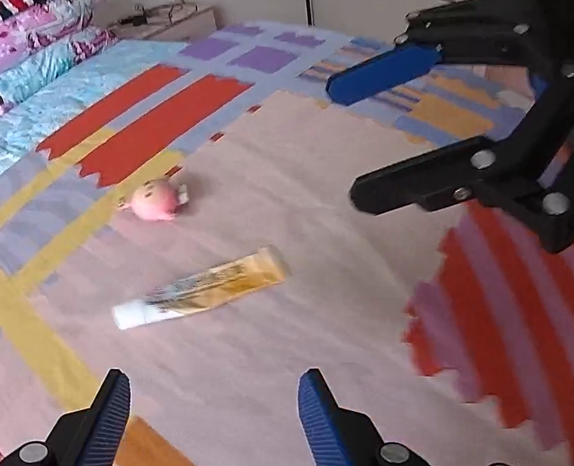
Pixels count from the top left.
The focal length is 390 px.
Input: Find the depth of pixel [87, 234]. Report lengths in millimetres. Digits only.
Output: 239
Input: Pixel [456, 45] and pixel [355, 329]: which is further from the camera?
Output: pixel [355, 329]
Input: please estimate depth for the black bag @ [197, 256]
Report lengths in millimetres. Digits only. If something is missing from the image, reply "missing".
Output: missing
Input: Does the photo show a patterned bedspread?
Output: Yes.
